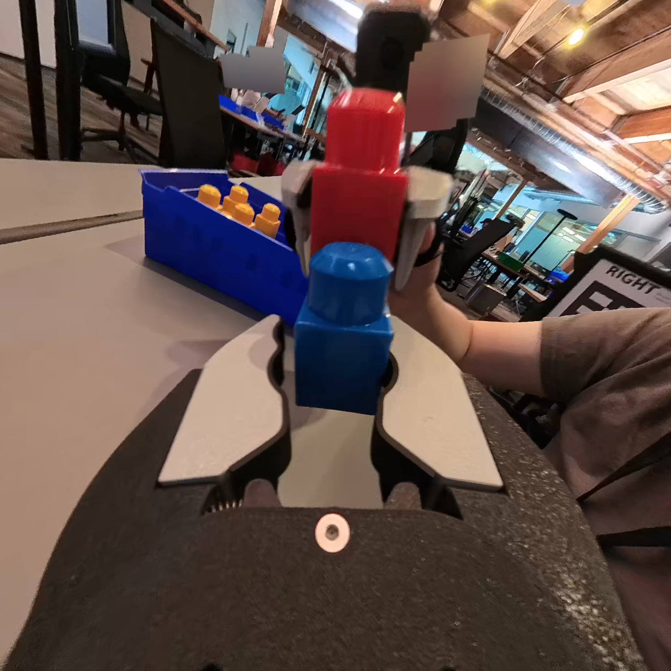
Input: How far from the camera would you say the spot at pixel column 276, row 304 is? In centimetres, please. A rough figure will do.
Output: ~37 centimetres.
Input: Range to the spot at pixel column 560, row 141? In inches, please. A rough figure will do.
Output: ~183 inches.
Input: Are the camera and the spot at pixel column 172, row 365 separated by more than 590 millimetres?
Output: No.
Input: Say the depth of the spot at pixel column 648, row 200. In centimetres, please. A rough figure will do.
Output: ~482 centimetres.
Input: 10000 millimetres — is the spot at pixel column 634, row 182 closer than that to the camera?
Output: Yes.
